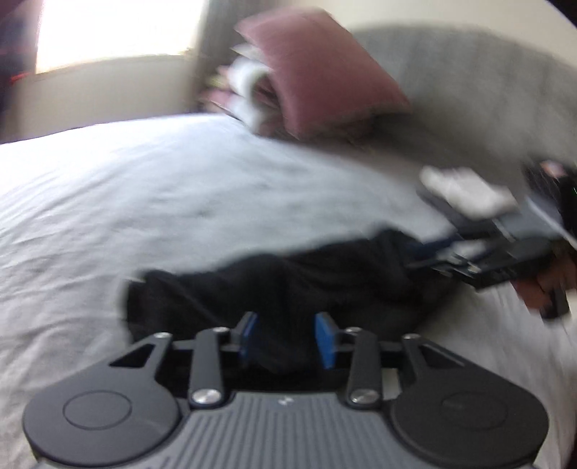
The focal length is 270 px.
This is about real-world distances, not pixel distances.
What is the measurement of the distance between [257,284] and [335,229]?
0.633 ft

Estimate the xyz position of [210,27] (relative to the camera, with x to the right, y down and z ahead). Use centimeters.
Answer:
(-62.2, -186.9, 157.9)

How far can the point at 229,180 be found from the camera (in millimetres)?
479

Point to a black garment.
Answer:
(288, 281)

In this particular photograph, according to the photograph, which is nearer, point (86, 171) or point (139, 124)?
point (86, 171)

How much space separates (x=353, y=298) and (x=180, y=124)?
105.9 cm

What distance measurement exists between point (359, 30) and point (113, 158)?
1.309m

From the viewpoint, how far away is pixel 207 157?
23.54 inches

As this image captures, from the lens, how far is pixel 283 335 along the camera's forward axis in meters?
0.190

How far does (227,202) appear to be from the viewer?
403 millimetres

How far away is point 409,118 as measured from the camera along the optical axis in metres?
0.859

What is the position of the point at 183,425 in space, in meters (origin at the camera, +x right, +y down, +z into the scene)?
(-0.023, 0.039, 0.049)

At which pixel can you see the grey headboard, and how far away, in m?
[468,90], 0.644 m

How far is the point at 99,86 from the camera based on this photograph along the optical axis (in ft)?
4.957

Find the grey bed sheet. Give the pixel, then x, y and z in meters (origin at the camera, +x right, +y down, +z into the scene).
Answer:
[144,201], at (-0.219, -0.080, 0.372)

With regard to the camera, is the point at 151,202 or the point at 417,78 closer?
the point at 151,202

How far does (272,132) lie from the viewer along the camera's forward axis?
2.872ft

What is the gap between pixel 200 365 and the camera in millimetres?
74

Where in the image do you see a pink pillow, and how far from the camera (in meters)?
(324,75), 0.690 meters

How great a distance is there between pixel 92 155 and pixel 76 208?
363 mm

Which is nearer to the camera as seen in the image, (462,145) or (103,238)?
(103,238)
